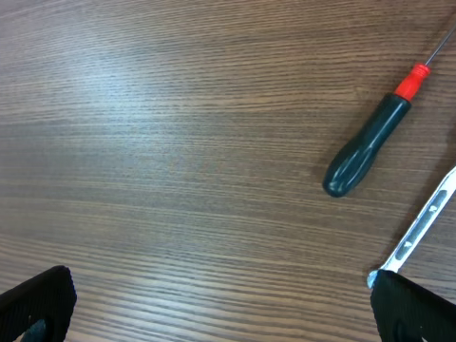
[request] Must the jaws be moved left so they line up with the green-handled screwdriver at (352, 161)? (yes/no)
[reply] no
[request] Project the fingertip-to-green-handled screwdriver at (352, 161) vector onto the approach axis: how long is it? Tell me briefly.
[reply] 115 mm ahead.
